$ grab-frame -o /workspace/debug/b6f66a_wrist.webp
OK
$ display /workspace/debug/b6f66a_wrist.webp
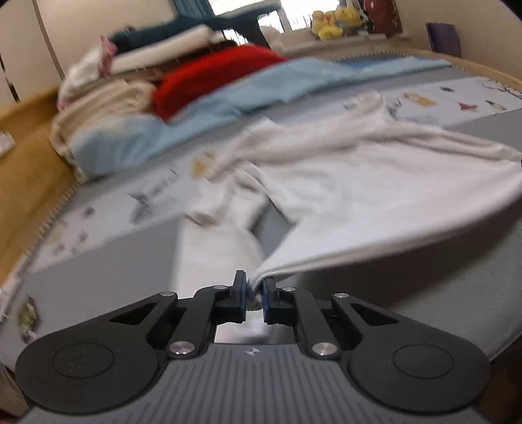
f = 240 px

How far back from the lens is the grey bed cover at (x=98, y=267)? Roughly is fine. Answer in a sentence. Measured from the camera, the grey bed cover at (x=98, y=267) is 43 cm away.
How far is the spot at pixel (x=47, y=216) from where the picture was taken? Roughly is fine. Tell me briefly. The spot at pixel (x=47, y=216) sits 86 cm from the camera.
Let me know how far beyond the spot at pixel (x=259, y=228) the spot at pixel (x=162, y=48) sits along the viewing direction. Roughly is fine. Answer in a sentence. Depth-wise, the spot at pixel (x=162, y=48) exceeds the spot at pixel (x=259, y=228) by 60 cm.
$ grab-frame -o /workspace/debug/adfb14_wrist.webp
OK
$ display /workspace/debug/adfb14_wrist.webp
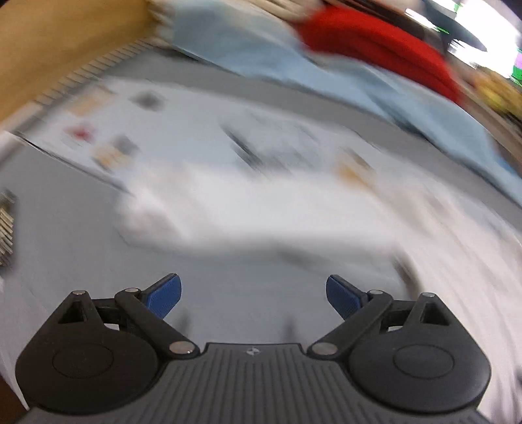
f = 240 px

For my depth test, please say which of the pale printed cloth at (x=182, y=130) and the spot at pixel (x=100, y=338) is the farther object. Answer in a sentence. Comparing the pale printed cloth at (x=182, y=130) with the spot at pixel (x=100, y=338), the object at greater depth is the pale printed cloth at (x=182, y=130).
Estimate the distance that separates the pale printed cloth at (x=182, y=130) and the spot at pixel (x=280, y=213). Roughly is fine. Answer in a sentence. The pale printed cloth at (x=182, y=130) and the spot at pixel (x=280, y=213) are 24 cm apart.
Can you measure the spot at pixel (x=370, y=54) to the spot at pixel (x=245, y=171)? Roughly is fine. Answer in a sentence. As the crow flies, the spot at pixel (x=370, y=54) to the spot at pixel (x=245, y=171) is 54 cm.
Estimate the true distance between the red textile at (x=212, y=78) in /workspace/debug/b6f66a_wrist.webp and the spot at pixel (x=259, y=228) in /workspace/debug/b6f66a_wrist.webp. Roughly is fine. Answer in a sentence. From the red textile at (x=212, y=78) in /workspace/debug/b6f66a_wrist.webp to the spot at pixel (x=259, y=228) in /workspace/debug/b6f66a_wrist.webp it is 91 cm.
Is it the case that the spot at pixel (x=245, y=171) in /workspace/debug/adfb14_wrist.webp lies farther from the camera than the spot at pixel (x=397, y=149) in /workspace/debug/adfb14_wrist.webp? nope
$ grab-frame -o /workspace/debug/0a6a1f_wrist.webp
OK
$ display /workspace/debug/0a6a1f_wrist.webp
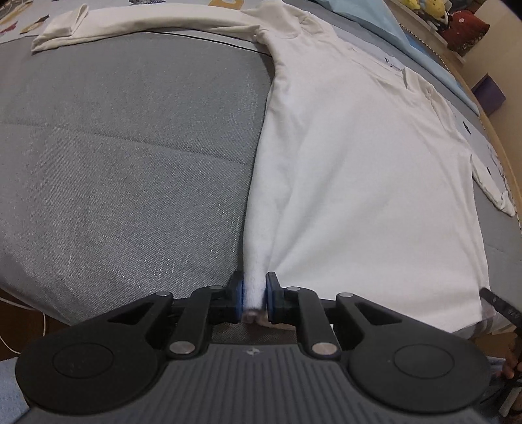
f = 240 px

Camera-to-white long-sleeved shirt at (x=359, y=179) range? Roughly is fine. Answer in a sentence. The white long-sleeved shirt at (x=359, y=179) has a depth from the camera of 24 cm.
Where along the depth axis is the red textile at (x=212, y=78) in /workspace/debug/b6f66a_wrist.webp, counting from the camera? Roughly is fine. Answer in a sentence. The camera sees the red textile at (x=212, y=78) in /workspace/debug/b6f66a_wrist.webp at a depth of 95 cm.
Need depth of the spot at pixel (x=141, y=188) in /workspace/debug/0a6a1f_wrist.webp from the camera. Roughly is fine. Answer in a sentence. The range from the camera to the spot at pixel (x=141, y=188) in /workspace/debug/0a6a1f_wrist.webp is 19 cm.
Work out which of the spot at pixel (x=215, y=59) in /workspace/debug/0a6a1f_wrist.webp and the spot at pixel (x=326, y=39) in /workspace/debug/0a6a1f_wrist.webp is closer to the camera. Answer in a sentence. In the comparison between the spot at pixel (x=215, y=59) in /workspace/debug/0a6a1f_wrist.webp and the spot at pixel (x=326, y=39) in /workspace/debug/0a6a1f_wrist.webp, the closer to the camera is the spot at pixel (x=215, y=59) in /workspace/debug/0a6a1f_wrist.webp.
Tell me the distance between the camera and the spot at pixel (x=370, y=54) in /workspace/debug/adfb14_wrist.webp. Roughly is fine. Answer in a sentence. Seen from the camera, the spot at pixel (x=370, y=54) in /workspace/debug/adfb14_wrist.webp lies at a depth of 52 cm.
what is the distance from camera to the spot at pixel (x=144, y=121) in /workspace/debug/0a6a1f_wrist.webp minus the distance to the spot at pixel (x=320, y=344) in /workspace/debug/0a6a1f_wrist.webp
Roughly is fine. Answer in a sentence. The difference in camera distance, the spot at pixel (x=144, y=121) in /workspace/debug/0a6a1f_wrist.webp minus the spot at pixel (x=320, y=344) in /workspace/debug/0a6a1f_wrist.webp, is 15 cm.
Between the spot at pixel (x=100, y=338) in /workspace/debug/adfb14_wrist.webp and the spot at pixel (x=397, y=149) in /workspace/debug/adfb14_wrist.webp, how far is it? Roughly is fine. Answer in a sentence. The direct distance between the spot at pixel (x=397, y=149) in /workspace/debug/adfb14_wrist.webp and the spot at pixel (x=100, y=338) in /workspace/debug/adfb14_wrist.webp works out to 61 cm.
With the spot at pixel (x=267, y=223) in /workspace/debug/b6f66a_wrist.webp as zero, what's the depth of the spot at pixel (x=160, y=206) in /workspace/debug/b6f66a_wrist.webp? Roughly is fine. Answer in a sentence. The range offset of the spot at pixel (x=160, y=206) in /workspace/debug/b6f66a_wrist.webp beyond the spot at pixel (x=267, y=223) in /workspace/debug/b6f66a_wrist.webp is 22 cm.
